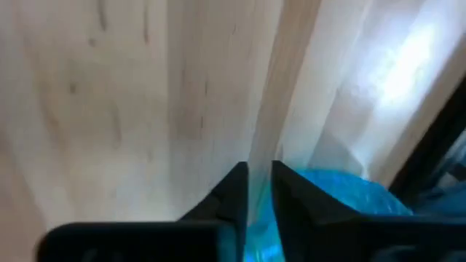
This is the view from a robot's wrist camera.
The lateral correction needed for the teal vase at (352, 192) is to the right.
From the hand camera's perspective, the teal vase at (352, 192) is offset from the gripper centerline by 31 millimetres down.
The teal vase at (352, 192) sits 145 millimetres from the camera.
